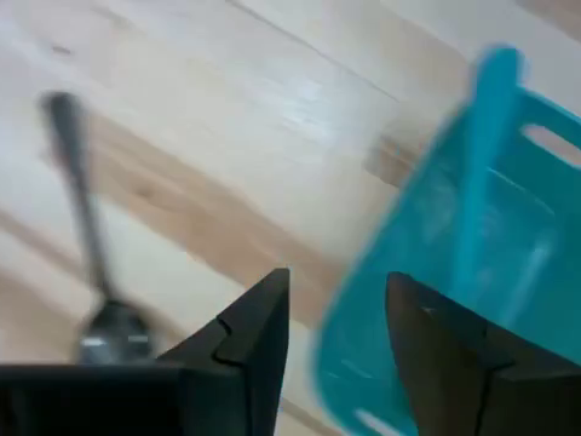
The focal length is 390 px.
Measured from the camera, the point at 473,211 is 171 millimetres away.
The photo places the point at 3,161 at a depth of 218 millimetres.
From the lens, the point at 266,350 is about 73 millimetres away.
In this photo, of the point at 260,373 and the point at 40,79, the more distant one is the point at 40,79.
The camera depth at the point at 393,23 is 225 millimetres.
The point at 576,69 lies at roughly 223 millimetres from the camera.
